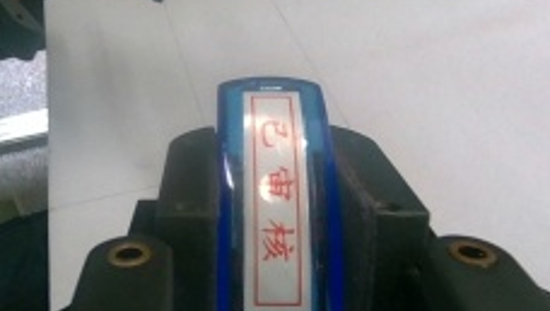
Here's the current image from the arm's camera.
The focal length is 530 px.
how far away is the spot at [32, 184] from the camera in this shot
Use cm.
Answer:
Looks like 119.3 cm.
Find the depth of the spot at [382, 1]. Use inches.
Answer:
18.2 in from the camera.
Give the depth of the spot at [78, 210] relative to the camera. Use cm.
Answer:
The camera is 30.6 cm from the spot at [78, 210].
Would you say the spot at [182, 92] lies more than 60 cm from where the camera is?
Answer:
No.
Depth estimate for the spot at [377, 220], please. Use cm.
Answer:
7.4 cm from the camera.
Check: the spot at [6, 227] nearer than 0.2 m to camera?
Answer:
No.
